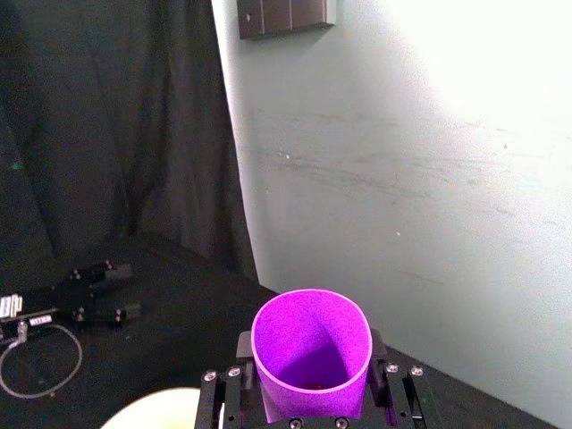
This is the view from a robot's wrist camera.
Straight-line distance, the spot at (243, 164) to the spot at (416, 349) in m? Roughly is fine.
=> 0.68
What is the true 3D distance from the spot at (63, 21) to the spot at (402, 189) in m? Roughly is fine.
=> 0.80
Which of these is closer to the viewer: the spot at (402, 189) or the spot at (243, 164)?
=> spot at (402, 189)
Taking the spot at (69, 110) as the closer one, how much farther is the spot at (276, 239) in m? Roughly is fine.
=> 0.27
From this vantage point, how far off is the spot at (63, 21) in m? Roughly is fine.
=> 0.74
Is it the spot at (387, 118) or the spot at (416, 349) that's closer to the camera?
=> spot at (387, 118)
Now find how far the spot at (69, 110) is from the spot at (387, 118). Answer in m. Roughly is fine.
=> 0.70
